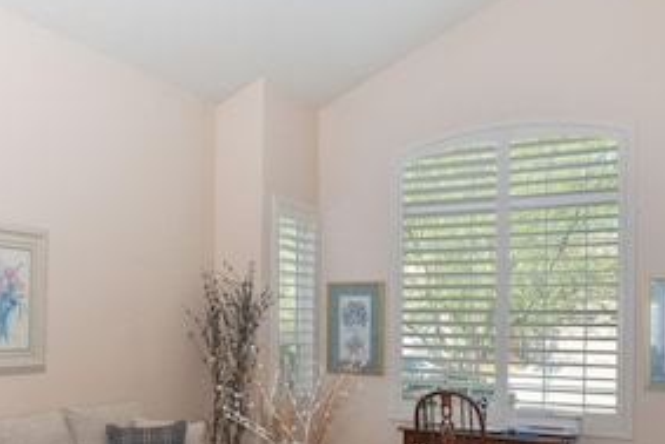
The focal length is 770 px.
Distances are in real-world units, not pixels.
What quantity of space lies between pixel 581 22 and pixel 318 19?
1.87 metres

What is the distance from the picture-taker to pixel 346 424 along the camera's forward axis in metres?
6.15

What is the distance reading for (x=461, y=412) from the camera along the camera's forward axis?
204 inches

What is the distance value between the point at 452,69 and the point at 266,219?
1837 millimetres

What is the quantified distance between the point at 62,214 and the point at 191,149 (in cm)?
143

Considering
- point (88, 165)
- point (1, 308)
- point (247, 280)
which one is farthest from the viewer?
point (247, 280)

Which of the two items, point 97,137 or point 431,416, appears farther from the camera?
point 431,416

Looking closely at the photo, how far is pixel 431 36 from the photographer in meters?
6.24

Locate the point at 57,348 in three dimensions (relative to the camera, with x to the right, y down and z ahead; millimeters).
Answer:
(-1624, 742, 4297)

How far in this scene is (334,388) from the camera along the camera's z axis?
6.19m

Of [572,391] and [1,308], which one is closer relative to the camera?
[1,308]

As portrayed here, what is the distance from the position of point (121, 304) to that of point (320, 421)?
2034 millimetres

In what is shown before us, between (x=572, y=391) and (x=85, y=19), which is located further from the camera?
(x=572, y=391)

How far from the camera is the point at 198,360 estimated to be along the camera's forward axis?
5.52 meters

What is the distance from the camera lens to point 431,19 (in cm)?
601

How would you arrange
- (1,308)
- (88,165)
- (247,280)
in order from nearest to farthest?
(1,308)
(88,165)
(247,280)

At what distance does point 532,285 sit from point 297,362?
180cm

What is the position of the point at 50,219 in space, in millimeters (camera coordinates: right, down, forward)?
(-1641, -19, 4306)

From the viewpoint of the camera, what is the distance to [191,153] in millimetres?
5619

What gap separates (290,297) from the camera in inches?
233

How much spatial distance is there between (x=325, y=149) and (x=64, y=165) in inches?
102

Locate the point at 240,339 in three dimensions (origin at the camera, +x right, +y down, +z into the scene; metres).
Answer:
(-0.66, 0.84, 5.39)

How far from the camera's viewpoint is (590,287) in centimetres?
562
